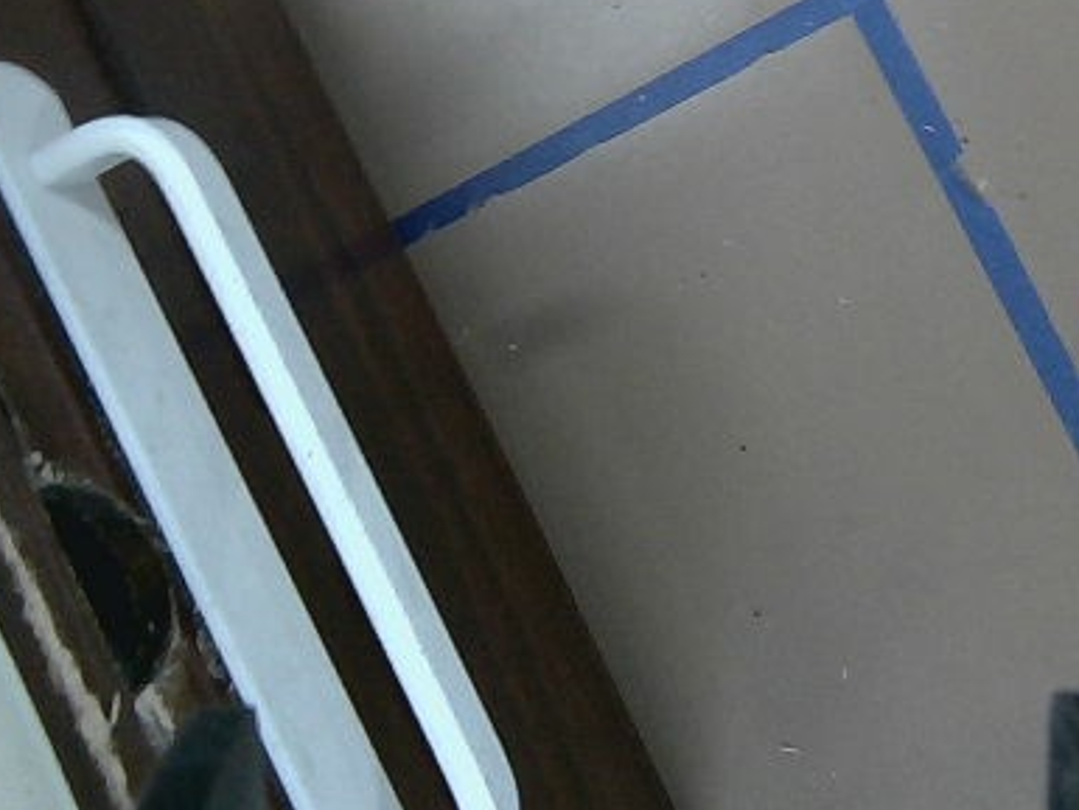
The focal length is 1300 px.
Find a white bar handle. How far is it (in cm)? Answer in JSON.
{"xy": [49, 161], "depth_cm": 24.9}
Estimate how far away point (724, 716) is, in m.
0.393
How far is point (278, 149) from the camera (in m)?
0.360
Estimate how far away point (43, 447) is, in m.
0.226
